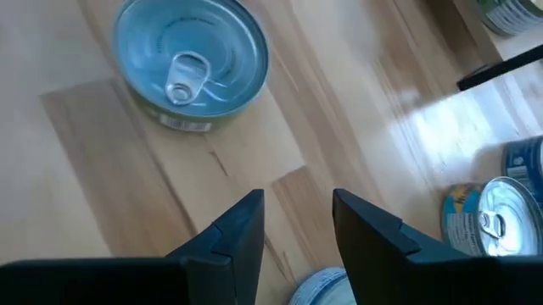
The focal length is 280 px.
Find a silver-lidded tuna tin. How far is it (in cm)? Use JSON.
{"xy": [191, 47], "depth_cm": 15.6}
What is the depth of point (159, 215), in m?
0.159
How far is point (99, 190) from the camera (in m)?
0.151
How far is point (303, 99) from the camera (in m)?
0.214
